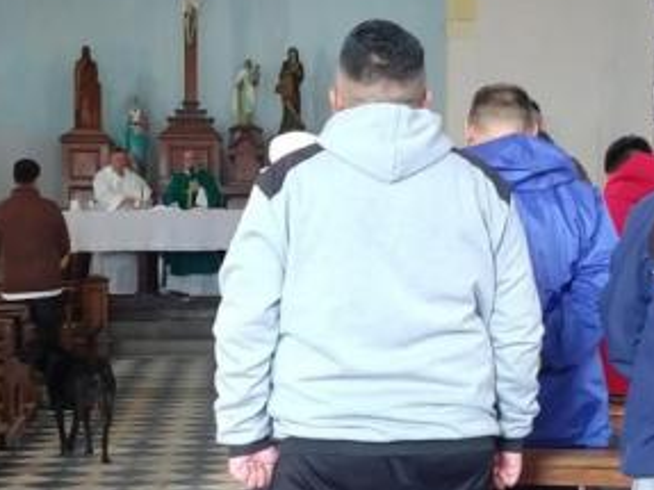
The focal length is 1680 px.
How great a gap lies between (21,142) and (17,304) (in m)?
7.12

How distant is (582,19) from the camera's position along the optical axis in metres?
17.3

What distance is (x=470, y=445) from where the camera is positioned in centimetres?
345

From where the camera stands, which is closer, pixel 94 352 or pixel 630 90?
pixel 94 352

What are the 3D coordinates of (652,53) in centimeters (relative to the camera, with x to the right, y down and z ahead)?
(298, -174, 1548)

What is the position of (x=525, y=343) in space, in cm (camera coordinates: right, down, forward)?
(42, 21, 352)

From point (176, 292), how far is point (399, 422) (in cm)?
1422

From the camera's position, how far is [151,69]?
60.3 ft

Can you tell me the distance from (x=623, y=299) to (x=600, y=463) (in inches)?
24.5

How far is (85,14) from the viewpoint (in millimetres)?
18236

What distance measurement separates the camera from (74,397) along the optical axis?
391 inches

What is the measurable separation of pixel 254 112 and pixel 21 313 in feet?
23.6

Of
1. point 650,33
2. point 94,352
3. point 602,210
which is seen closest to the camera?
point 602,210

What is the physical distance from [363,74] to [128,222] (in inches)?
481

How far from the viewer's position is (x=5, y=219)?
10731 millimetres

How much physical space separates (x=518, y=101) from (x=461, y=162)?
771mm

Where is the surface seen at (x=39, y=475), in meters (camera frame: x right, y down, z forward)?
(-1.61, 1.29, 9.35)

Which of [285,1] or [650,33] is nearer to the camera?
[650,33]

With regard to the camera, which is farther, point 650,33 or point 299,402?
point 650,33

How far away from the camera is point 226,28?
18.5 m

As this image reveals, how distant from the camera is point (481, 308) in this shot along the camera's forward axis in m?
3.50

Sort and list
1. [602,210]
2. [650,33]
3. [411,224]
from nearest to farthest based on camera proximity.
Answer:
[411,224] < [602,210] < [650,33]

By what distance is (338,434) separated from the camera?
3.40 metres
